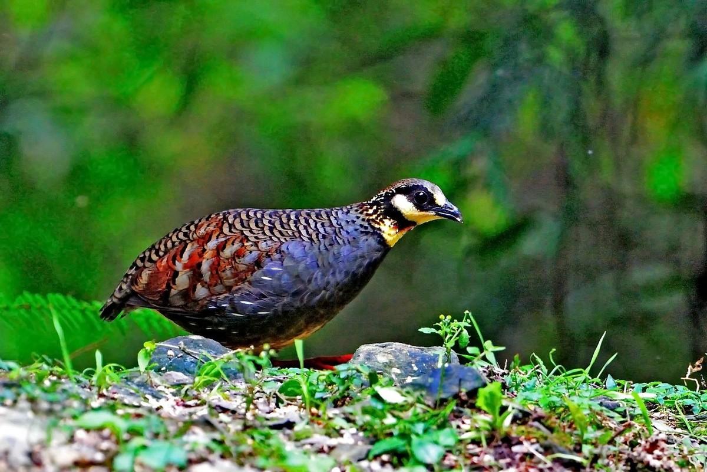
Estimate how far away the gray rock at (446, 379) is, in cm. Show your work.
Endpoints: (412, 389), (476, 369)
Real span ≈ 3.7 cm
Span in the image = √((476 − 412)² + (389 − 369)²) = 67 px
Focal length ≈ 11760 px
Depth = focal length × real span ÷ span in the image = 11760 × 3.7 ÷ 67 = 649.4 cm
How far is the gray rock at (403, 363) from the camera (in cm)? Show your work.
Endpoints: (351, 359), (437, 367)
Real span ≈ 4.9 cm
Span in the image = √((437 − 351)² + (367 − 359)²) = 86 px
Depth = focal length × real span ÷ span in the image = 11760 × 4.9 ÷ 86 = 670.0 cm
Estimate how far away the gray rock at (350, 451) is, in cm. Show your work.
Endpoints: (330, 453), (367, 452)
Real span ≈ 2.1 cm
Span in the image = √((367 − 330)² + (453 − 452)²) = 37 px
Depth = focal length × real span ÷ span in the image = 11760 × 2.1 ÷ 37 = 667.5 cm
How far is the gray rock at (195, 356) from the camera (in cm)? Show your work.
Endpoints: (150, 361), (236, 366)
Real span ≈ 4.8 cm
Span in the image = √((236 − 150)² + (366 − 361)²) = 86 px
Depth = focal length × real span ÷ span in the image = 11760 × 4.8 ÷ 86 = 656.4 cm
